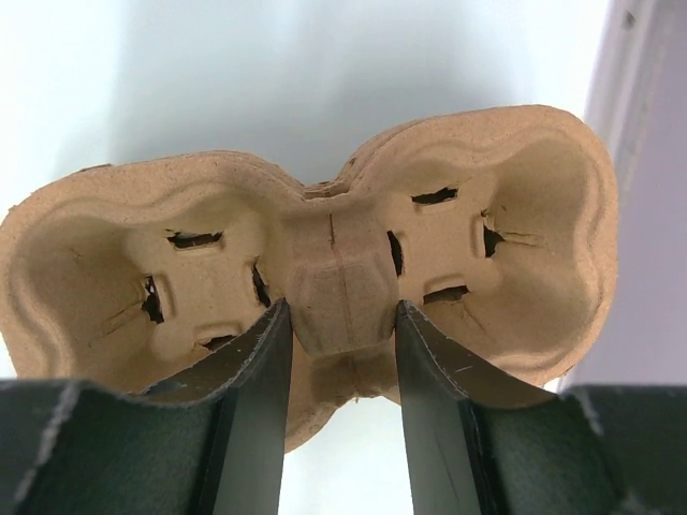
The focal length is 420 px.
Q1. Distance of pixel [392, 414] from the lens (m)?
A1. 0.082 m

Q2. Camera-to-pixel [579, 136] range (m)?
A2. 0.144 m

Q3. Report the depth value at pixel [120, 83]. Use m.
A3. 0.175 m

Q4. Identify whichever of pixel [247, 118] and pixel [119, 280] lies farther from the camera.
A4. pixel [247, 118]

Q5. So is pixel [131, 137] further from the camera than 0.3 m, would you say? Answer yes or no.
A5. no

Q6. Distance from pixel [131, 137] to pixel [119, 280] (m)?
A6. 0.064 m

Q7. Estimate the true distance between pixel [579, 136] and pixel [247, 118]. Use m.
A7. 0.135 m

